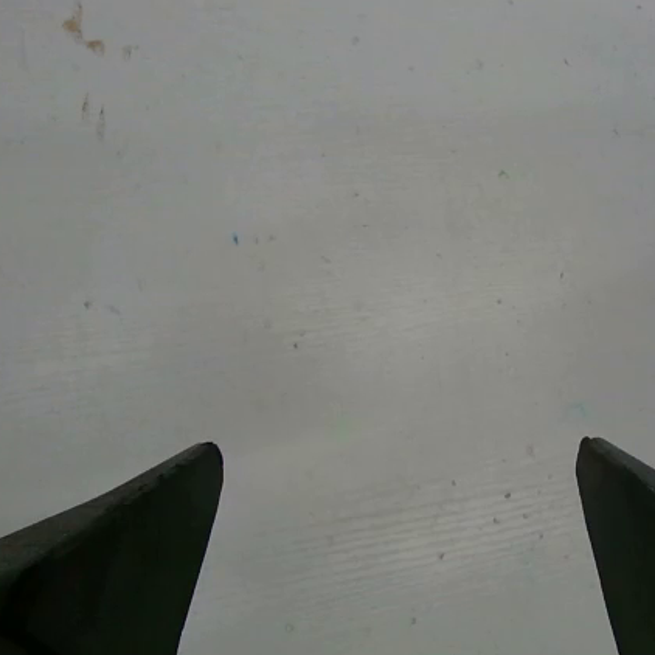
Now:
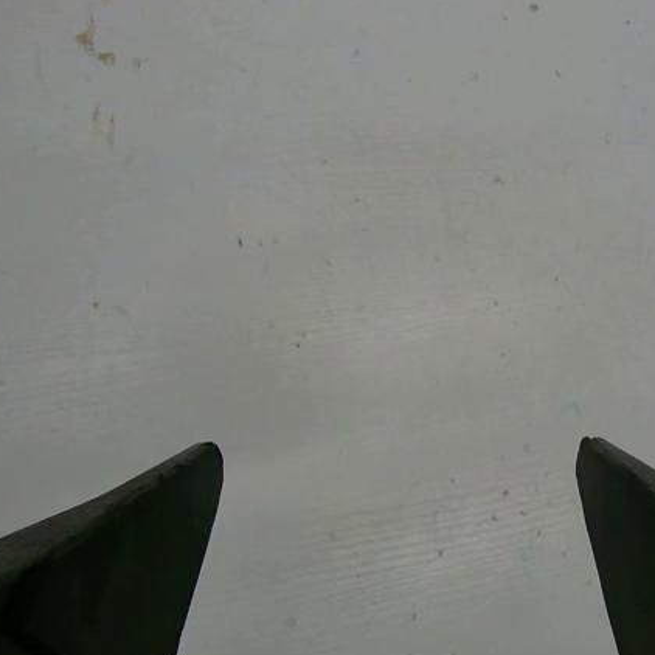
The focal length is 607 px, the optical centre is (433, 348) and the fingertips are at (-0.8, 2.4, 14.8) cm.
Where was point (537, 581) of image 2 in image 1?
[539, 584]
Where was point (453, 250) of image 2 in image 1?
[456, 246]
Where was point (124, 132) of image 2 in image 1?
[115, 124]
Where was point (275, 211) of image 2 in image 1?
[272, 207]
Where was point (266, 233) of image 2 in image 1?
[262, 230]
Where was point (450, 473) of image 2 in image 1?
[451, 476]
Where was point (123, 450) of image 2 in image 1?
[118, 452]
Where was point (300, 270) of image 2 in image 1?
[298, 268]
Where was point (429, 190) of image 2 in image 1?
[431, 183]
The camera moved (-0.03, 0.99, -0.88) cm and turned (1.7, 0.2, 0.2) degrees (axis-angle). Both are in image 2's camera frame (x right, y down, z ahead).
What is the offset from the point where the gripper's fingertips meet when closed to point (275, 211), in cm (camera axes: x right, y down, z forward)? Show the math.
Same point in image 1: (272, 207)
Lens distortion: small
With the camera's turn undone = (272, 207) rotated by (-1.7, -0.2, -0.2) degrees = (270, 226)
Shift in y = 226 - 211 = 15 px
Pixels from centre = 226 - 348 = -122 px
Depth = (focal length × move down - pixels from centre × move ahead) / shift = (607 × 0.99 - (-122) × (-0.88)) / 15 = (600.93 - 107.36) / 15 = 493.57 / 15 = 32.9 cm
Right of the camera = (x - centre x) × depth / focal length = (275 - 433) × 32.9 / 607 = -8.6 cm
Down from the camera = (y - centre y) × depth / focal length = (211 - 348) × 32.9 / 607 = -7.4 cm
From the fingertips = (right, down, depth) - fingertips = (-8.6, -7.4, 32.9) - (-0.8, 2.4, 14.8) = (-7.8, -9.8, 18.1) cm
Would the fingertips close on that exact spot? no
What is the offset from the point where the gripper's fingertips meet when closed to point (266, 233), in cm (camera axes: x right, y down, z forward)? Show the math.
Same point in image 1: (262, 230)
Lens distortion: small
With the camera's turn undone = (262, 230) rotated by (-1.7, -0.2, -0.2) degrees = (260, 249)
Shift in y = 249 - 233 = 16 px
Pixels from centre = 249 - 348 = -99 px
Depth = (focal length × move down - pixels from centre × move ahead) / shift = (607 × 0.99 - (-99) × (-0.88)) / 16 = (600.93 - 87.12) / 16 = 513.81 / 16 = 32.1 cm
Right of the camera = (x - centre x) × depth / focal length = (266 - 433) × 32.1 / 607 = -8.8 cm
Down from the camera = (y - centre y) × depth / focal length = (233 - 348) × 32.1 / 607 = -6.1 cm
From the fingertips = (right, down, depth) - fingertips = (-8.8, -6.1, 32.1) - (-0.8, 2.4, 14.8) = (-8.0, -8.5, 17.3) cm
Would the fingertips close on that exact spot? no
